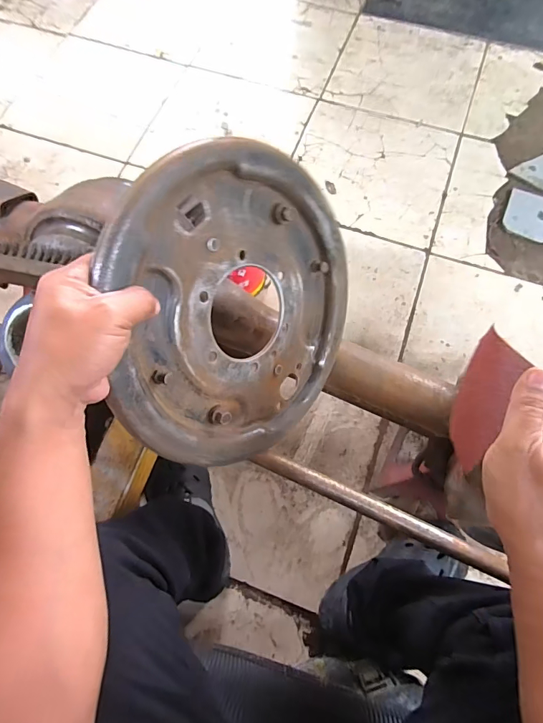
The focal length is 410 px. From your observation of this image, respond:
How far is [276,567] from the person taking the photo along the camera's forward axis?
0.727m

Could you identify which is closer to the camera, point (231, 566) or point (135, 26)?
point (231, 566)

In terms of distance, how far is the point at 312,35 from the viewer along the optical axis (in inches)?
46.31

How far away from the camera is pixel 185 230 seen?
336mm

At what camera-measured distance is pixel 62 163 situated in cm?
106.3

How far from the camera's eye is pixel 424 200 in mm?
1003

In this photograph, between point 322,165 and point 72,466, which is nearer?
point 72,466

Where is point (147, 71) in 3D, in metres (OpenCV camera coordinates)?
(-0.346, -0.806, 1.140)

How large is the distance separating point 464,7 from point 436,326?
1.013m

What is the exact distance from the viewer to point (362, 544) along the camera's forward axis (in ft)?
2.437

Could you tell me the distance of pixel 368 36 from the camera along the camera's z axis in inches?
45.39

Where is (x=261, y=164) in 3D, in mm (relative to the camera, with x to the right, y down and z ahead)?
(-9, -173, 361)

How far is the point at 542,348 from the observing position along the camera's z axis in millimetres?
828

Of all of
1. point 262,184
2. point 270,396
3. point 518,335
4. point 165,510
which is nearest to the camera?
point 262,184

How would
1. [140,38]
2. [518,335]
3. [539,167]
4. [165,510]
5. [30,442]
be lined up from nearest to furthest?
[30,442], [165,510], [518,335], [539,167], [140,38]

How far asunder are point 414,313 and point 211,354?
0.649 m

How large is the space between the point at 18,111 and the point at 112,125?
0.248 m

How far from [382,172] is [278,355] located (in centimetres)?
79.2

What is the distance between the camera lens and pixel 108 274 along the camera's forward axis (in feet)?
0.953

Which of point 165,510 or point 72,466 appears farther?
point 165,510

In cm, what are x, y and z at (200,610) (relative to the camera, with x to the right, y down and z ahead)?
(-12.1, 42.3, 69.6)

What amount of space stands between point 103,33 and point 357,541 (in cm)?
146.6

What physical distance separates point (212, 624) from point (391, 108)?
1252mm
